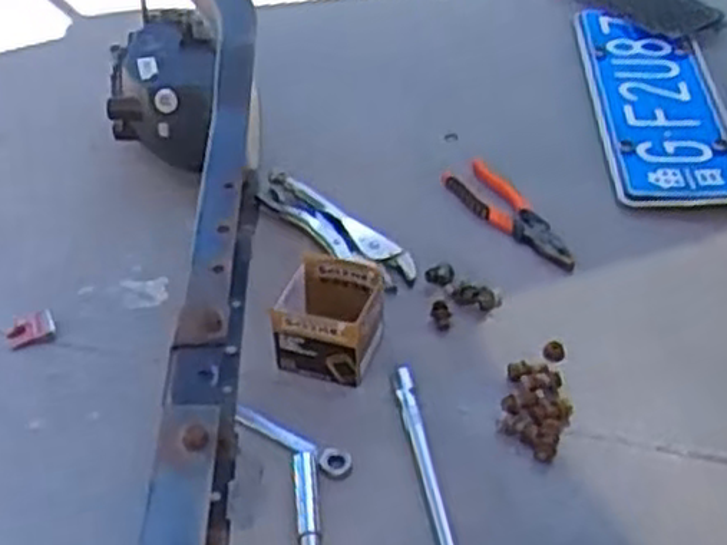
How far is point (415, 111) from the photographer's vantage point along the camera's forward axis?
1244 mm

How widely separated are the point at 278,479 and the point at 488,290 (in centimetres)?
29.2

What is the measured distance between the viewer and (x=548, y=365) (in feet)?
3.000

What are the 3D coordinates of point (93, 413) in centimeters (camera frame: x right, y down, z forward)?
(-23.9, 12.5, 87.9)

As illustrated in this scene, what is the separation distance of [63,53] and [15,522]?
2.353 feet

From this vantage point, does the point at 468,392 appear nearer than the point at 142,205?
Yes

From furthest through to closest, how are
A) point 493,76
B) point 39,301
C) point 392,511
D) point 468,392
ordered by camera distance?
point 493,76 → point 39,301 → point 468,392 → point 392,511

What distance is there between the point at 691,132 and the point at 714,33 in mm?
238

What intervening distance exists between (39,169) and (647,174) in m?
0.699

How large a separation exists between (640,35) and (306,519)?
84.3 cm

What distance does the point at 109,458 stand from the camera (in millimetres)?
849

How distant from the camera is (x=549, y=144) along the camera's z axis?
116.4 centimetres

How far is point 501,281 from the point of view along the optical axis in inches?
40.02

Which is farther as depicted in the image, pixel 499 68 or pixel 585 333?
pixel 499 68

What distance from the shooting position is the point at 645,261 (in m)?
1.016

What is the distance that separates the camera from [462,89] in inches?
49.42

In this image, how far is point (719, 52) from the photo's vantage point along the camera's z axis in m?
1.298

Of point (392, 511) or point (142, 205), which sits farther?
point (142, 205)

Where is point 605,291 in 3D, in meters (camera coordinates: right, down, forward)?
(0.243, 0.019, 0.987)

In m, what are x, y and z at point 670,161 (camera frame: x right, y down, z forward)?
(0.351, -0.127, 1.125)

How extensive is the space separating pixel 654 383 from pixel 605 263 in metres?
0.162

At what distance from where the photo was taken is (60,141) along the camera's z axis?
3.893ft

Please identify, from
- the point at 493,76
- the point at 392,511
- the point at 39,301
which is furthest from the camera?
the point at 493,76
